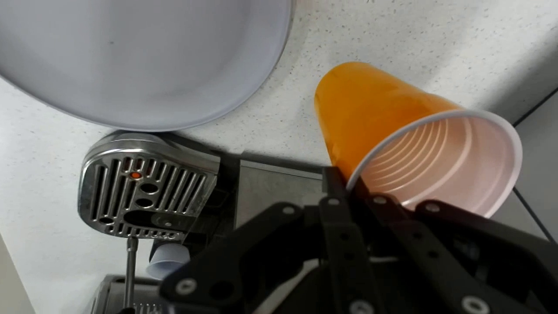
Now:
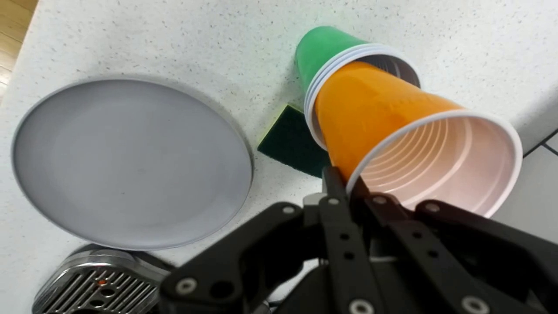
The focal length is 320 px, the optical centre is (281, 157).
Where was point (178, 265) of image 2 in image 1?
[234, 152]
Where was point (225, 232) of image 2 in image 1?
[282, 93]
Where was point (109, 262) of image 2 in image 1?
[135, 148]
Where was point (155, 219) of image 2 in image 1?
[179, 83]
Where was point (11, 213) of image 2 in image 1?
[2, 101]
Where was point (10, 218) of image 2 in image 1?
[5, 108]
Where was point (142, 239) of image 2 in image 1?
[172, 115]
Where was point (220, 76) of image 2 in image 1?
out of view
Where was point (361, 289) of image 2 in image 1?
on the gripper
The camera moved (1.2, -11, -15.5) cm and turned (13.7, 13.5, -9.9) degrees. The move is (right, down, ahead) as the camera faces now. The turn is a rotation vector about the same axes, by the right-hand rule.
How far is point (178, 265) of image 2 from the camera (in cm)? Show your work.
Same point in image 1: (234, 152)
Lens distortion: small
With the camera's turn undone = (234, 152) rotated by (-13.7, -13.5, 9.9) degrees = (145, 216)
Disparity in y = 216 - 265 = -49 px
Pixels from centre = 216 - 157 = 59 px
Depth = (focal length * move down - pixels from centre * move ahead) / disparity = (320 * (-11) - 59 * (-15.5)) / (-49) = (-3520 - (-914.5)) / (-49) = -2605.5 / (-49) = 53.2 cm
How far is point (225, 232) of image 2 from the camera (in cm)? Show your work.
Same point in image 1: (282, 93)
Lens distortion: small
With the camera's turn undone = (282, 93) rotated by (-13.7, -13.5, 9.9) degrees = (211, 164)
Disparity in y = 164 - 232 = -68 px
Pixels from centre = 164 - 157 = 7 px
Depth = (focal length * move down - pixels from centre * move ahead) / disparity = (320 * (-11) - 7 * (-15.5)) / (-68) = (-3520 - (-108.5)) / (-68) = -3411.5 / (-68) = 50.2 cm
